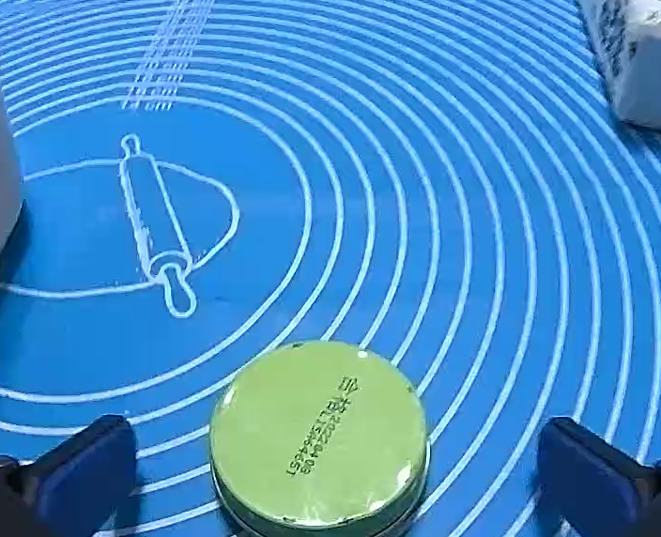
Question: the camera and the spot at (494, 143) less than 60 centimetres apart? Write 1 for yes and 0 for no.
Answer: 1

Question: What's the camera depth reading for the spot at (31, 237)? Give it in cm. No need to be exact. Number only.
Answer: 22

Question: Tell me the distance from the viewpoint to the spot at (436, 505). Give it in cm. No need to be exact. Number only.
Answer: 16

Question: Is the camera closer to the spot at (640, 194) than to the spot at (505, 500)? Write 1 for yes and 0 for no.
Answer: 0

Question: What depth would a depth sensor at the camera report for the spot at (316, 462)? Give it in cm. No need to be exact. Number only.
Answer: 14

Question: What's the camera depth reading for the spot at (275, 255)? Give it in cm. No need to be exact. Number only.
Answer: 21

